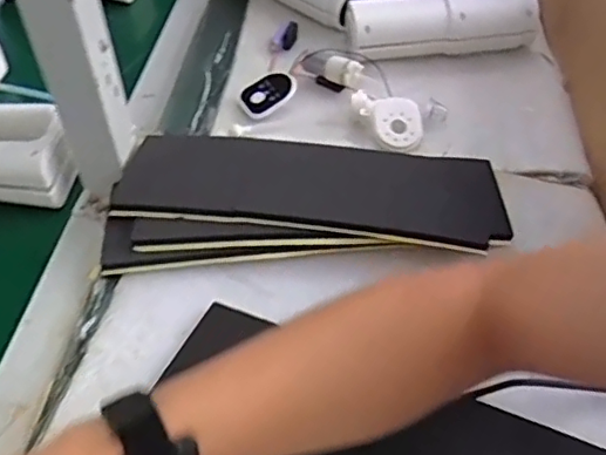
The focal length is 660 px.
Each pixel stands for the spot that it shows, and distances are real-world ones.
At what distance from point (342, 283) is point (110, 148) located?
23.2cm

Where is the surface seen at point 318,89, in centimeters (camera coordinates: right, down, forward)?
(1.6, -14.6, 69.0)

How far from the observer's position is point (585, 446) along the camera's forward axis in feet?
1.362

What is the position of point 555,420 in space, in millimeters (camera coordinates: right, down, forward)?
(163, 124, 425)

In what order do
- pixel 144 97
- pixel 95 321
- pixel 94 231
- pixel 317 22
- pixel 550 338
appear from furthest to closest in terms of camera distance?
pixel 317 22 → pixel 144 97 → pixel 94 231 → pixel 95 321 → pixel 550 338

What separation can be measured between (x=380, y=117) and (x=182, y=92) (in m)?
0.224

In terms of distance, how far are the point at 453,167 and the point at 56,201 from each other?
1.128 ft

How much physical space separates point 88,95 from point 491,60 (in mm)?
427

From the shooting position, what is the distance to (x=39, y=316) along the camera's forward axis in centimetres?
51.0

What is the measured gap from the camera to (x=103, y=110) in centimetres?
53.0

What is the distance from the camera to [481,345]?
337 mm

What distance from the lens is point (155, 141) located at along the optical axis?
60.1 centimetres

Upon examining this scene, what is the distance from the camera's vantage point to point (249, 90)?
0.678 metres

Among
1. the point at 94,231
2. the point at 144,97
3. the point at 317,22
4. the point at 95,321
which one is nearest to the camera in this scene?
the point at 95,321

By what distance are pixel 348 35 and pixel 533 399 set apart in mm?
465

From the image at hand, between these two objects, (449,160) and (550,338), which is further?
(449,160)

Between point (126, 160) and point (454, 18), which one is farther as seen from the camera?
point (454, 18)

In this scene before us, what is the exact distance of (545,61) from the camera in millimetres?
721

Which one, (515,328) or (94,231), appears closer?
(515,328)

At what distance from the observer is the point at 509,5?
709 mm

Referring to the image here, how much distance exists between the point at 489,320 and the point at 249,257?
0.763 ft

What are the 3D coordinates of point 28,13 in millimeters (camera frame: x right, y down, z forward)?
(-190, -149, 464)

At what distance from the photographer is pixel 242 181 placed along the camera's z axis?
0.547 metres
